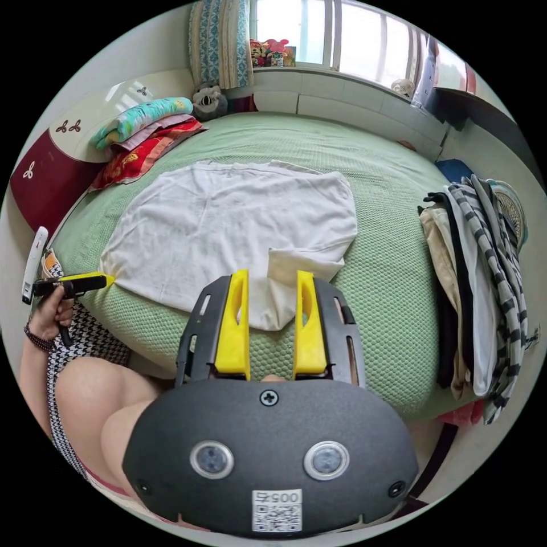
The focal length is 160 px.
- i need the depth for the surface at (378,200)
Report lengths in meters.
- Approx. 0.303 meters
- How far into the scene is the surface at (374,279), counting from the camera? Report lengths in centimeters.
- Approx. 21.5 centimeters
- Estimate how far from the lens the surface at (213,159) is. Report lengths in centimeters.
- Approx. 38.5 centimeters
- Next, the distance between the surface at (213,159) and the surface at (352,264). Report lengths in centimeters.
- Approx. 48.2 centimeters
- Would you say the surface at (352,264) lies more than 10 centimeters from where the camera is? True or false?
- True
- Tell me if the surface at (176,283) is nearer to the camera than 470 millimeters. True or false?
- True
